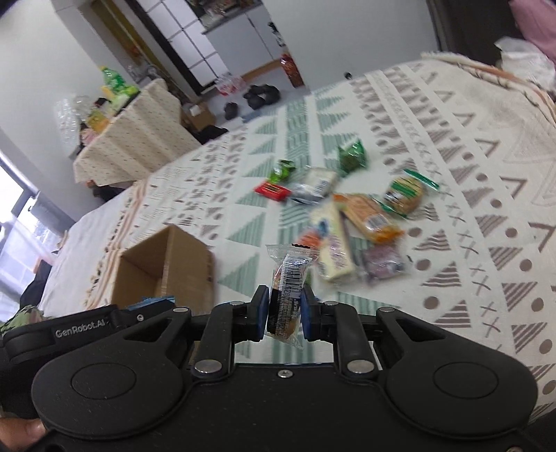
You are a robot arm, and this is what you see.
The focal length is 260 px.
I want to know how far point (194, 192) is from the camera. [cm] 61.3
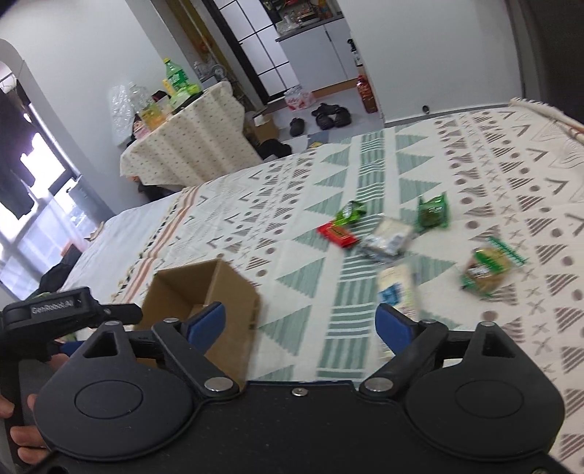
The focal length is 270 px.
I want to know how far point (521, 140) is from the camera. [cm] 34.7
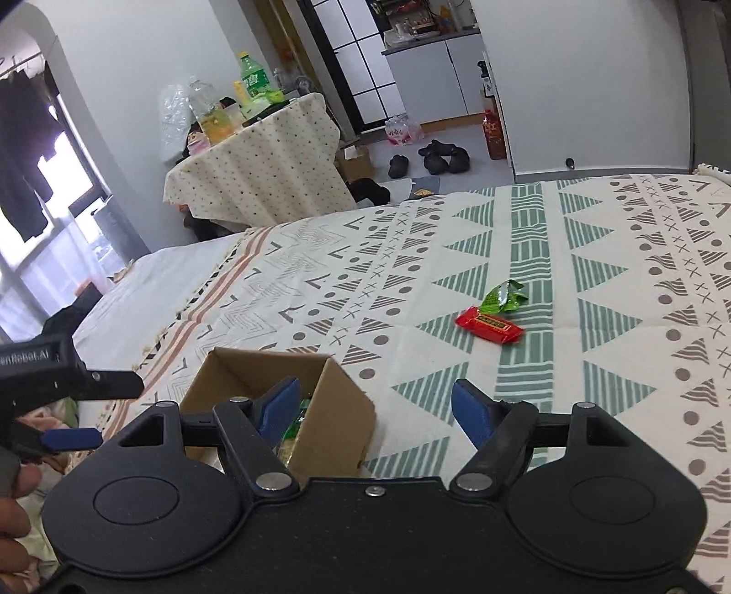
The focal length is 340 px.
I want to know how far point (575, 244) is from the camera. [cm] 38.2
